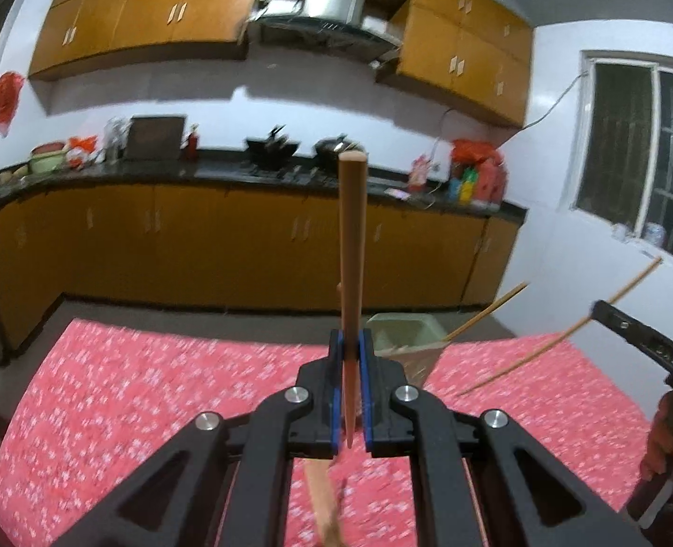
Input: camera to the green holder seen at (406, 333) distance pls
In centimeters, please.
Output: about 37.0 cm
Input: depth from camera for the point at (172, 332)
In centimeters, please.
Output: about 130.7 cm
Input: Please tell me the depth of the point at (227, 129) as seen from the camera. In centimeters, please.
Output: about 160.9 cm
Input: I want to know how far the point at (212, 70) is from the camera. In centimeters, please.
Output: about 140.3 cm
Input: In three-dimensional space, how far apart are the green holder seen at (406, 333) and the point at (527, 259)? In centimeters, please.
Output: about 189.2 cm
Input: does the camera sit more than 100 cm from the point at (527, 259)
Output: yes
